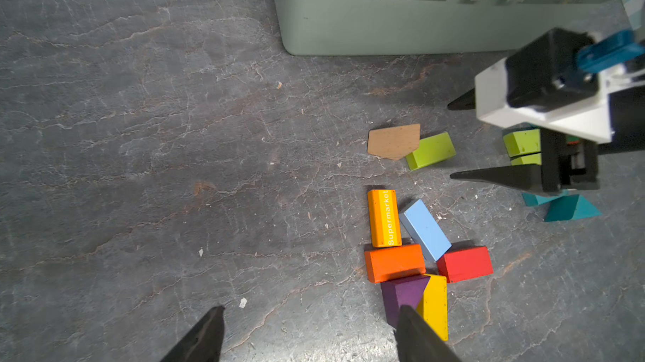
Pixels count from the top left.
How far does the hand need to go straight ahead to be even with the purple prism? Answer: 100 millimeters.
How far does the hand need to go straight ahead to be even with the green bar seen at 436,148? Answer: 213 millimeters.
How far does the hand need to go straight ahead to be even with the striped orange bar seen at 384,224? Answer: 148 millimeters.
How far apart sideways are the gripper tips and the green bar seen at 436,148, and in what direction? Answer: Right by 154 millimeters.
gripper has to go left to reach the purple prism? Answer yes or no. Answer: No.
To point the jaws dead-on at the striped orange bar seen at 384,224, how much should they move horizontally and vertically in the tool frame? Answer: Right by 81 millimeters, then down by 56 millimeters.
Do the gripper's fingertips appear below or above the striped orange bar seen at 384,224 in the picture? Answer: Below.
